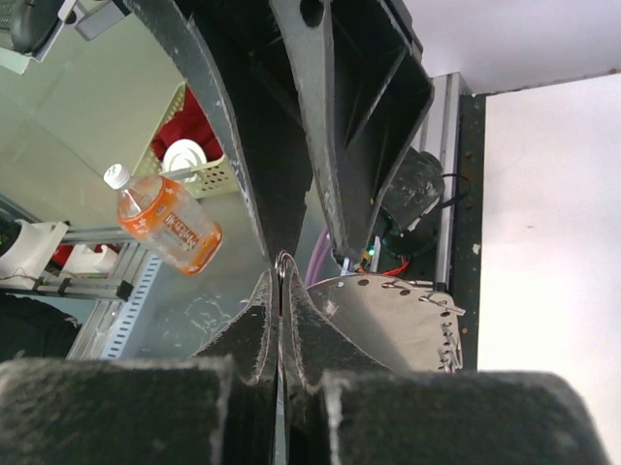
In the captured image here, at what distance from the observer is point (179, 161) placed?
0.746 meters

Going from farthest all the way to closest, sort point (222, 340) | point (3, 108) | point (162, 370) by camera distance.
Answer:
point (3, 108)
point (222, 340)
point (162, 370)

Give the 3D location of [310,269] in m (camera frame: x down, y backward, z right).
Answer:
(0.050, -0.566, -0.001)

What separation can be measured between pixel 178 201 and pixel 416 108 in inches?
18.27

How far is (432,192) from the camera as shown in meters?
0.421

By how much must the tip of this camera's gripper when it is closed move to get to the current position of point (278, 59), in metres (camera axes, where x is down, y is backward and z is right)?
(-0.088, -0.023, -0.003)

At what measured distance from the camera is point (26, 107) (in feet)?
4.350

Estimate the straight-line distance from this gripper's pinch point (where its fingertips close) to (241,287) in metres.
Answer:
0.465

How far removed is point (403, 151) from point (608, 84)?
539 mm

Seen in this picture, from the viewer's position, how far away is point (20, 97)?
1289 millimetres

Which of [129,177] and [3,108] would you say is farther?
[3,108]

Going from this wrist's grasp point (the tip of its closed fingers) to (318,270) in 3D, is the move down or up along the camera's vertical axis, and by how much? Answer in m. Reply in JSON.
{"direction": "down", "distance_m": 0.034}

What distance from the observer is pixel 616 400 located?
0.368m

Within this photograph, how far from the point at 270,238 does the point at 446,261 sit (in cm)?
38.1

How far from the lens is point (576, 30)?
0.580 metres

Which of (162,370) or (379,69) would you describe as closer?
(162,370)

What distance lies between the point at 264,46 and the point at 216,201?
588 millimetres

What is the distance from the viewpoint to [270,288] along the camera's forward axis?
122 millimetres

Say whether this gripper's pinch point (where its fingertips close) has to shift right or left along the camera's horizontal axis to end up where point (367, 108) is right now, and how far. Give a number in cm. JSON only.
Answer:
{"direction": "right", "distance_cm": 3.0}

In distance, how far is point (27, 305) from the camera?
78.8cm

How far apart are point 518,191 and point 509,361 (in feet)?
0.687

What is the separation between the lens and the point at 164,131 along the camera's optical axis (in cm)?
77.1

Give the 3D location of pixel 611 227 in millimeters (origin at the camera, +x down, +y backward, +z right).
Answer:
(-6, -449, 312)

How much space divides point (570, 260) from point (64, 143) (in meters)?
1.586

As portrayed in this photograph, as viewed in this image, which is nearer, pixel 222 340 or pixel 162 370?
pixel 162 370

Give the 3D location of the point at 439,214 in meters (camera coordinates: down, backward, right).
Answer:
(-0.022, -0.532, 0.160)

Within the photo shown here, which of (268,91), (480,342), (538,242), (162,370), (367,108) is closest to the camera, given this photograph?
(162,370)
